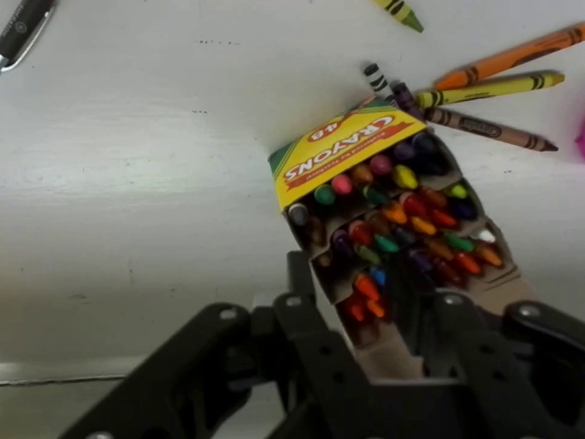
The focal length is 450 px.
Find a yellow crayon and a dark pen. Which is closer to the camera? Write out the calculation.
Yellow crayon: at (543, 80), depth ≈ 26.1 cm
Dark pen: at (29, 20), depth ≈ 22.9 cm
Depths: 22.9 < 26.1
Answer: dark pen
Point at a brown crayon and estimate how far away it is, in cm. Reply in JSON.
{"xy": [446, 117], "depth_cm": 26.7}
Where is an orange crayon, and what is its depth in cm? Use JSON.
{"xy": [573, 35], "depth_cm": 25.2}
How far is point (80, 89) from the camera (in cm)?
25.2
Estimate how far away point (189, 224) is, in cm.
29.2
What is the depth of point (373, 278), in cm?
18.5
